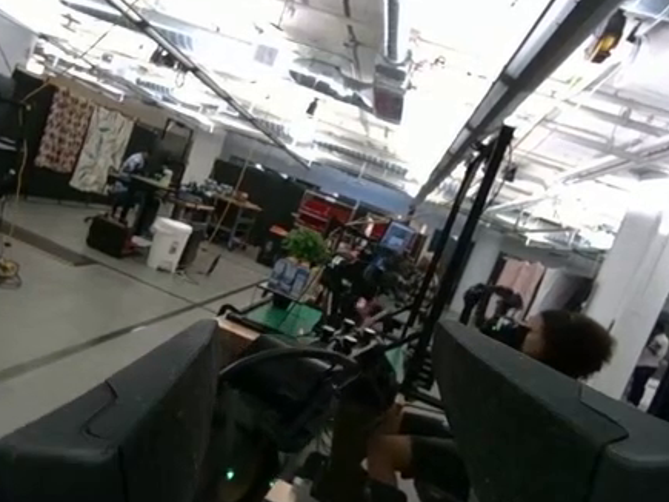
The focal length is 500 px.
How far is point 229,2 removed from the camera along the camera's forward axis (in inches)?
192.72

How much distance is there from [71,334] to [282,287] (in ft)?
6.139

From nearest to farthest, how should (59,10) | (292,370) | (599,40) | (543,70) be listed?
(292,370) < (543,70) < (599,40) < (59,10)

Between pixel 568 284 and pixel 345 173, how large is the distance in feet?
8.477

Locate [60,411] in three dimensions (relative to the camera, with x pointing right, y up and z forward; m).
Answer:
(-0.035, -0.021, 0.060)

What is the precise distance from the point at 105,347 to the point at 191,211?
2.889 m

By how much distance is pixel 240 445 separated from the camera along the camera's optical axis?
0.999ft

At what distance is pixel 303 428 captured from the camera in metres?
0.338

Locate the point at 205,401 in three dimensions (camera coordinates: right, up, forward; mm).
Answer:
(-24, -27, 89)

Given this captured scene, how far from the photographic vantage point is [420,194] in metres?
5.432

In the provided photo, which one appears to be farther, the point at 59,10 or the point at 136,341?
the point at 59,10

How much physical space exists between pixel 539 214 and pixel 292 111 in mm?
2948

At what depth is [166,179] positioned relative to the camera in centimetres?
561.3

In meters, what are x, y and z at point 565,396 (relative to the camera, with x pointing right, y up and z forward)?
(0.033, -0.021, 0.074)

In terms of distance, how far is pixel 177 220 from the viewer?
578.5cm

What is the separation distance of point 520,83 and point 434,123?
2951 mm

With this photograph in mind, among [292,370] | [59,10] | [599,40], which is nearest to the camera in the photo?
[292,370]

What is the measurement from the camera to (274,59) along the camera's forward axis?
5.477 meters

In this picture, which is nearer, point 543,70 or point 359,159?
point 543,70

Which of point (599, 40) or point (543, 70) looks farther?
point (599, 40)

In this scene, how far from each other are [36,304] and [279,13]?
133.75 inches

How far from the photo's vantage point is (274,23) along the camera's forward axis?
4954 mm

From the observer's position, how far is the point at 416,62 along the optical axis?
4675mm
